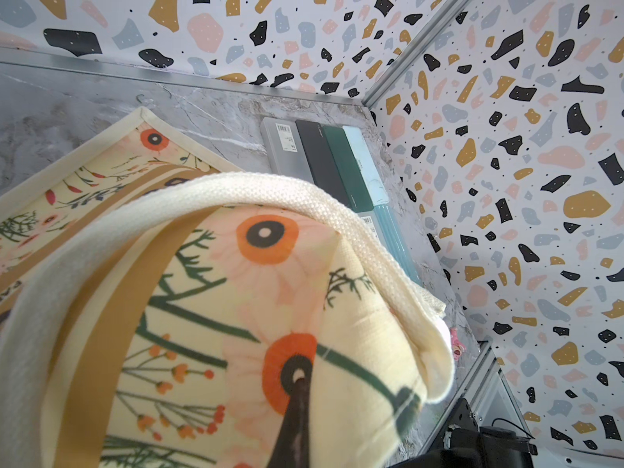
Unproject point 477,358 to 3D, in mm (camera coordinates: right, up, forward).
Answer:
(433, -304, 662)

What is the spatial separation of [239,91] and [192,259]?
0.48 m

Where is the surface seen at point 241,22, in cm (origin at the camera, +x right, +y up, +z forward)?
(-11.5, 32.6, 44.8)

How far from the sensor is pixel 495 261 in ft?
2.24

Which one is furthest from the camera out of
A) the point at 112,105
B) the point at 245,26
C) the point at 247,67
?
the point at 247,67

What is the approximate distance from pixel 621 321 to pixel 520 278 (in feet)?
0.62

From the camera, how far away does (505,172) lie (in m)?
0.62

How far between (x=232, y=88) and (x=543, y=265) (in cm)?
78.8

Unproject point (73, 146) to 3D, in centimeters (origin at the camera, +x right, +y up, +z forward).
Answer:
(-28.7, 9.9, 32.7)

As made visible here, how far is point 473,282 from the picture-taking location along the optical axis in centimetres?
73.1

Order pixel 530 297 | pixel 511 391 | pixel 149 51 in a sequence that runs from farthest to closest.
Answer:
1. pixel 511 391
2. pixel 530 297
3. pixel 149 51

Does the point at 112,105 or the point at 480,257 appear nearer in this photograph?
the point at 112,105

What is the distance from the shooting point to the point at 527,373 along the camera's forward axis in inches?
27.03

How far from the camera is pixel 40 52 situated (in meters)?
0.36

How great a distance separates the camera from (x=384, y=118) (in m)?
0.80

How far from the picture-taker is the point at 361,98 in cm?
79.3

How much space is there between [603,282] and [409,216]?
423 mm

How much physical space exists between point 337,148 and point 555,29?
1.548 ft

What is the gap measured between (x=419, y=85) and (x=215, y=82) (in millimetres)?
523

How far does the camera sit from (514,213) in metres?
0.63

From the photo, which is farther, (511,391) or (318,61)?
(511,391)

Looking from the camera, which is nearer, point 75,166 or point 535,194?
point 75,166

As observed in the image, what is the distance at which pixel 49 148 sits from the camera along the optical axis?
31.3cm
